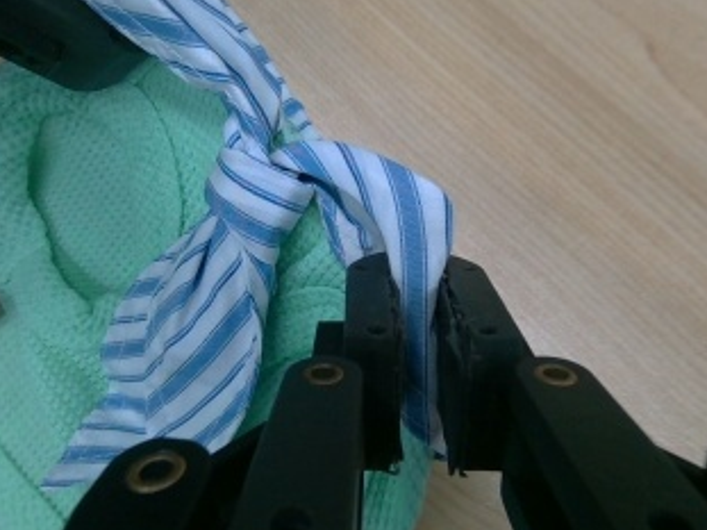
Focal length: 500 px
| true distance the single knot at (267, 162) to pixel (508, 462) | 6.2 cm |
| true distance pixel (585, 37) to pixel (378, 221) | 12.3 cm |
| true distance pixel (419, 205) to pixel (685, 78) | 12.7 cm |
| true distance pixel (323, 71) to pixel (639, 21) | 10.4 cm |
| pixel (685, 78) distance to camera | 15.0 cm |
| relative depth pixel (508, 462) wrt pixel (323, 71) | -9.1 cm |
